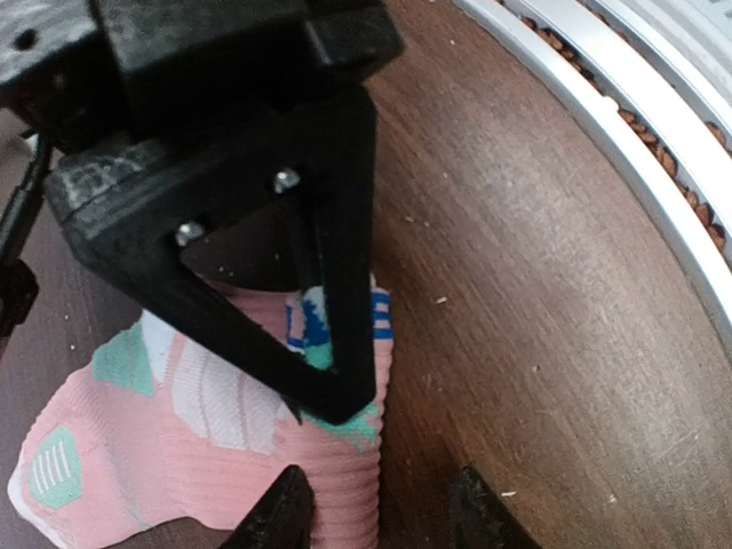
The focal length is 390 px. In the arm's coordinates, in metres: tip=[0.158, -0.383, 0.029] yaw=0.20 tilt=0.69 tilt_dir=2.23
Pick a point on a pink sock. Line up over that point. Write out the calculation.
Pink sock: at (156, 435)
Where the gripper would land: (404, 464)
Error right in the picture ~ -0.096 m
Error up in the picture ~ -0.001 m
Picture right, in the arm's axes = (cos(yaw), sin(yaw)) = (cos(0.20), sin(0.20)) = (0.980, 0.199)
Picture up, in the arm's axes = (-sin(yaw), cos(yaw)) = (-0.199, 0.980)
Move = error right * picture right + error up * picture up = -0.096 * (0.980, 0.199) + (-0.001) * (-0.199, 0.980) = (-0.094, -0.020) m
Goal = tip + move = (0.158, -0.383) + (-0.094, -0.020) = (0.064, -0.403) m
Length of the move = sqrt((-0.094)**2 + (-0.020)**2) = 0.096 m
Lined up before moving (within 0.02 m)? 0.096 >= 0.02, so no
